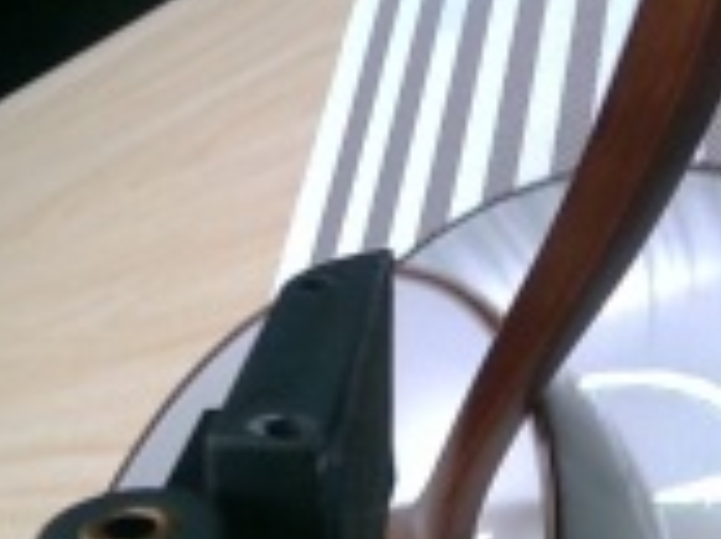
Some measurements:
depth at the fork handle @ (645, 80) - 10.6 cm.
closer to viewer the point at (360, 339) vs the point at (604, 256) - The point at (360, 339).
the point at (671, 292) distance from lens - 22.2 cm.
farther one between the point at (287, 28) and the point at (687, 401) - The point at (287, 28).
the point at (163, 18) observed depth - 53.6 cm.
